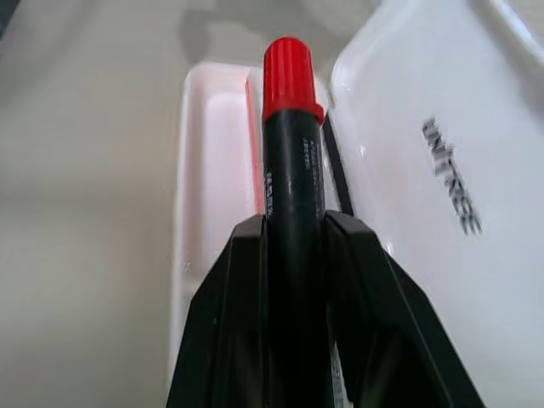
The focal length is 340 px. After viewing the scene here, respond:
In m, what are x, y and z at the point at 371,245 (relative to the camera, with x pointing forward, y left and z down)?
(0.073, -0.023, 0.009)

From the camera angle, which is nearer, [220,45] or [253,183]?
[253,183]

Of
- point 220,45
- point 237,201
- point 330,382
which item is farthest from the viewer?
point 220,45

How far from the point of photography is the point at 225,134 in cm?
21.5

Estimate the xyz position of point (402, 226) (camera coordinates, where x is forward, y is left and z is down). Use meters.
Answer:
(0.173, -0.070, 0.012)

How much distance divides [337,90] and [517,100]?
12.3cm

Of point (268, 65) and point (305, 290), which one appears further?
point (268, 65)

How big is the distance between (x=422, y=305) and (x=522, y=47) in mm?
115

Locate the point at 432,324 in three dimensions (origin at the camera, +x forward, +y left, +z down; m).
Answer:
(0.060, -0.030, 0.022)

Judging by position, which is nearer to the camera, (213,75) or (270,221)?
(270,221)

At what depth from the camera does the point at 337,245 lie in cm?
7.6

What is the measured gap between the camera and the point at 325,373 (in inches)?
2.98

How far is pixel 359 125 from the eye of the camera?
21.5cm

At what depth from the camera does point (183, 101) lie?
0.749ft

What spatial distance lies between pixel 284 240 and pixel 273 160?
0.082 ft

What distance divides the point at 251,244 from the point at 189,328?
22 millimetres

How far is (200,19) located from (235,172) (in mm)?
157

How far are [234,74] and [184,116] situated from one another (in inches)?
1.86

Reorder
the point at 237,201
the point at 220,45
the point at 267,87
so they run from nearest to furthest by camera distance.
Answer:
the point at 267,87
the point at 237,201
the point at 220,45

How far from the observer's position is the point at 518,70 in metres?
0.122

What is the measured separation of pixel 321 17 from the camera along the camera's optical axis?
0.988ft

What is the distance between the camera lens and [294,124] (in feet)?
0.325

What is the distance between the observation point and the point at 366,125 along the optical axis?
0.687ft
